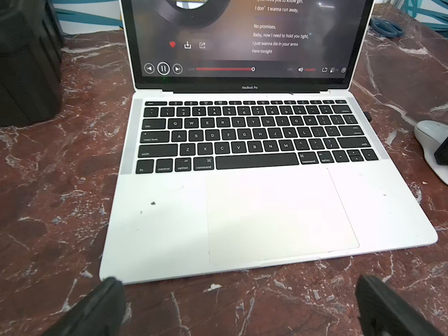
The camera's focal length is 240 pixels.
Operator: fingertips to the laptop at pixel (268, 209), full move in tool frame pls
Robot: Right: 2.8 centimetres / down: 7.0 centimetres / forward: 12.5 centimetres
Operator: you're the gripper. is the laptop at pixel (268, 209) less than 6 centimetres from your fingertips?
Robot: Nope
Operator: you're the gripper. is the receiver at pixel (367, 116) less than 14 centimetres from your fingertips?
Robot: Nope
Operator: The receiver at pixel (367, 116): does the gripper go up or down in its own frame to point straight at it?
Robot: Down
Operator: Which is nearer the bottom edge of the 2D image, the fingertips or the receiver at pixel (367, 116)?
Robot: The fingertips
